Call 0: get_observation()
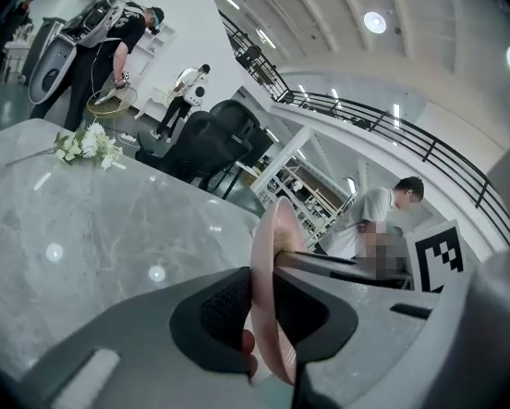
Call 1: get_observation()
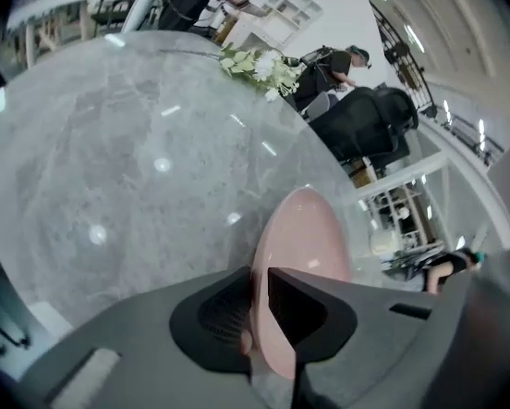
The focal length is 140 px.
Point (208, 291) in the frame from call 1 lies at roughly 0.07 m from the camera.
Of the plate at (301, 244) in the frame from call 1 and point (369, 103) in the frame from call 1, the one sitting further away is point (369, 103) in the frame from call 1.
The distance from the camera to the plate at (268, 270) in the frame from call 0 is 0.10 m.
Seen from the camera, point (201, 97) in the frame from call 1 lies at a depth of 0.19 m.
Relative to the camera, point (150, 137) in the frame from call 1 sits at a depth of 0.13 m.
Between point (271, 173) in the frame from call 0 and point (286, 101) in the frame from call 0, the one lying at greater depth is point (286, 101) in the frame from call 0.
